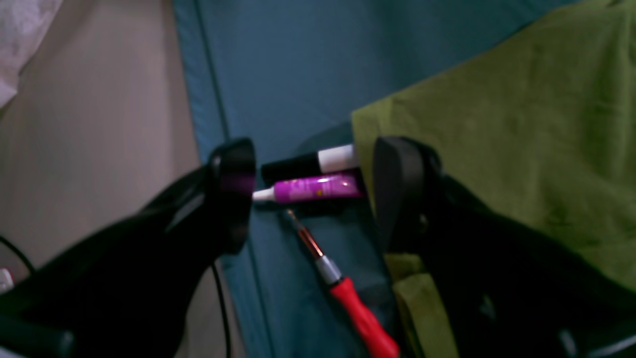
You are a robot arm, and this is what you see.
What's the range from the camera to pixel (230, 42)? Answer: ~0.209 m
Tell me how far into the scene pixel (275, 14) sits, measured from the camera. Answer: ~0.207 m
I need the actual distance from pixel (230, 42) to pixel (200, 323), not the on-screen one. Answer: ~0.217 m
Give the depth of pixel (122, 24) relative to the camera. Answer: ~0.220 m
Give me the depth of pixel (270, 275). Answer: ~0.198 m
How far from the camera would you say pixel (45, 144) is? Answer: ~0.223 m
Can you tell how far pixel (15, 89) is from the camera? Answer: ~0.223 m
